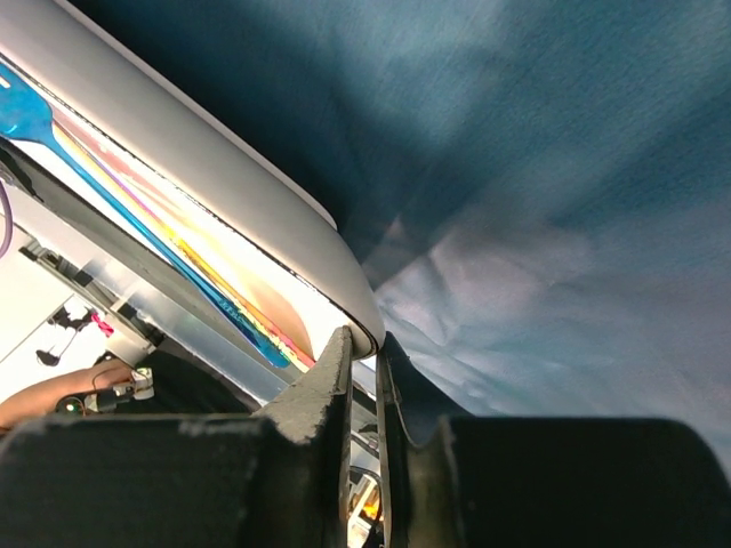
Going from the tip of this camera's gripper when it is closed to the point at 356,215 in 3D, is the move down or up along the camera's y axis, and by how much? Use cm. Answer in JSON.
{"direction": "up", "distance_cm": 4.1}

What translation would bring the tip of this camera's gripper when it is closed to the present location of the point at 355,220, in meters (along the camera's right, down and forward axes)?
(-0.003, -0.040, 0.008)

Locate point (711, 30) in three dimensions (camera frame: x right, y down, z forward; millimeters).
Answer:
(49, -36, 64)

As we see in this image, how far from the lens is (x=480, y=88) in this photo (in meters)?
0.09

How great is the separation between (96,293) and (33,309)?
168.9 cm

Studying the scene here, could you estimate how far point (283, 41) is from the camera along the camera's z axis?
111 mm

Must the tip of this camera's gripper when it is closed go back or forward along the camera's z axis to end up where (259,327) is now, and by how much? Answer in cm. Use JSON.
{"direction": "forward", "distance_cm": 7.4}

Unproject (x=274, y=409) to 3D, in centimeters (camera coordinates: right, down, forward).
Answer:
(-1.8, 2.4, 8.2)

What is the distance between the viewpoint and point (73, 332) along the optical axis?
7.880ft

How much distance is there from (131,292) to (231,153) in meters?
0.65

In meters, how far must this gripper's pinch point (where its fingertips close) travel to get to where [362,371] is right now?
0.16

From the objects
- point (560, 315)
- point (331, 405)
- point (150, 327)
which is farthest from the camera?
point (150, 327)

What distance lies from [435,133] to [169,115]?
2.60 inches

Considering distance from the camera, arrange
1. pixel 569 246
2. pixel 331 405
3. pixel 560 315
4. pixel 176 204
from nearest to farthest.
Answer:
1. pixel 331 405
2. pixel 569 246
3. pixel 560 315
4. pixel 176 204

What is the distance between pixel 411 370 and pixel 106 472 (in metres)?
0.08

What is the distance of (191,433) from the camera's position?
0.03 metres

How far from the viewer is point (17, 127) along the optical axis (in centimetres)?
19.2

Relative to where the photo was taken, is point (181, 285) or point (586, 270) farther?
point (181, 285)

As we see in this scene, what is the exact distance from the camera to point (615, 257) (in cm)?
10.6

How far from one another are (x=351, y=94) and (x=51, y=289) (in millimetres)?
2607

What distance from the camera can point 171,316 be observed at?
62.5 cm

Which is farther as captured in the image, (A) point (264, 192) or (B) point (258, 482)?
(A) point (264, 192)

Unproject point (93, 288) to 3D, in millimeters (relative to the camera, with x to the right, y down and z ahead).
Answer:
(-534, 18, 854)

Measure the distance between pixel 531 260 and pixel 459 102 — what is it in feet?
0.16

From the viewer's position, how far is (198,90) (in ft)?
0.49

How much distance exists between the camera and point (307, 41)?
10.7cm

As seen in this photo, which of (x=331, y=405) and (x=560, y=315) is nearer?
(x=331, y=405)
